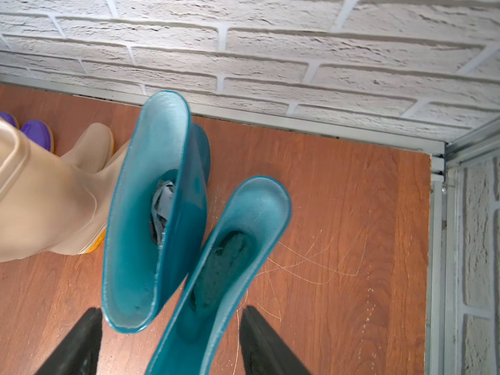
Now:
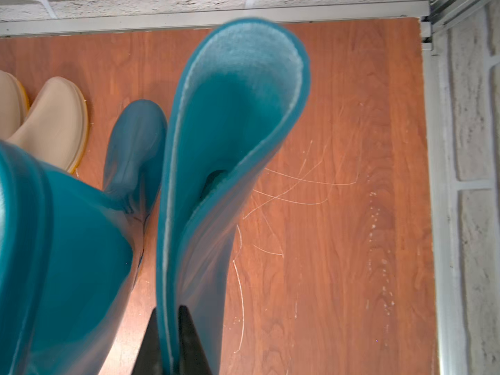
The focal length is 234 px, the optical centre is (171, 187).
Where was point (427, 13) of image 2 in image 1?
[442, 151]
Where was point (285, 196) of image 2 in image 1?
[291, 269]
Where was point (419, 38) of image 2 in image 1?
[429, 170]
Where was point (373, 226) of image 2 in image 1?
[367, 319]
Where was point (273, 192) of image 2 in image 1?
[281, 263]
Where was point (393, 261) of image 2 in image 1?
[383, 358]
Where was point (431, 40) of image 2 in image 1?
[445, 173]
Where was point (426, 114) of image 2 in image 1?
[430, 235]
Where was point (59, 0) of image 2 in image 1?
[152, 86]
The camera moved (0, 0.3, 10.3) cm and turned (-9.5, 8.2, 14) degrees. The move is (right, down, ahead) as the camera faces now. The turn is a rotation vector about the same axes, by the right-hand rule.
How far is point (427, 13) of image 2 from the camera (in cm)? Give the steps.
In image 1: (442, 151)
Lens distortion: small, but non-square pixels can throw off triangulation
Depth by eye ≈ 32.5 cm
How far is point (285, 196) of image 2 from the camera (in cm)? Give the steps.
In image 1: (291, 269)
Lens distortion: small, but non-square pixels can throw off triangulation
Depth by eye ≈ 32.6 cm
